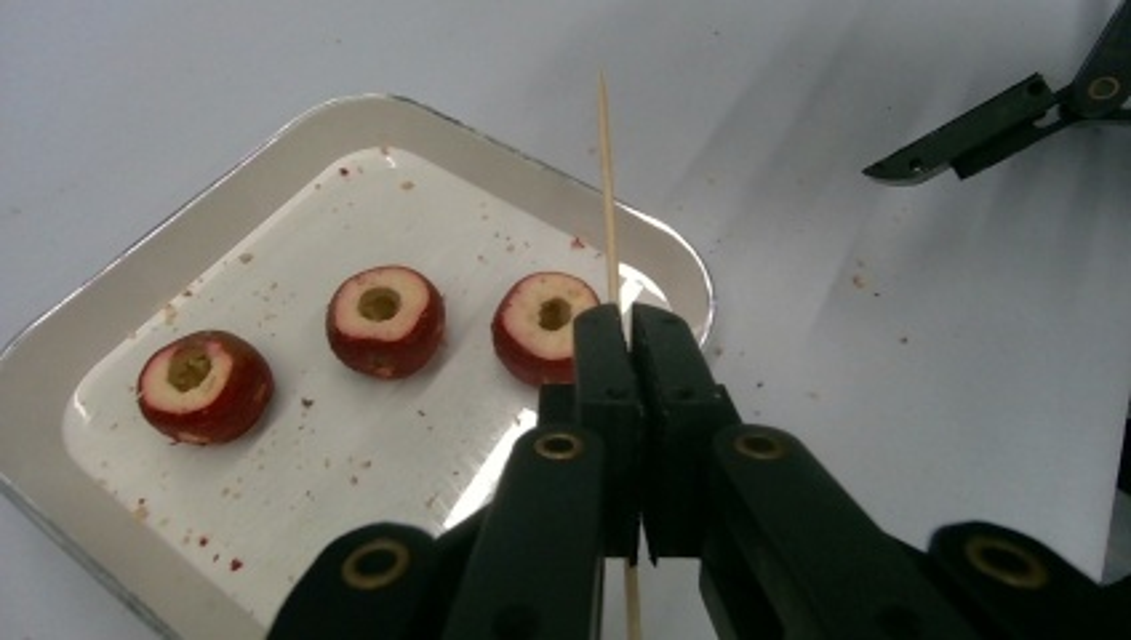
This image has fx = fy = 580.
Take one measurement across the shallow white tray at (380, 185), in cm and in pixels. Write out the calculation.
Real size: about 15.2 cm
Edge pixels: (75, 556), (562, 174)
Size in pixels = sqrt((562 - 75)^2 + (556 - 174)^2) = 619 px
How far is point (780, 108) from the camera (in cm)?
22.8
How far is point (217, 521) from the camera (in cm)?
14.1
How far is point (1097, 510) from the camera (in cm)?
15.0
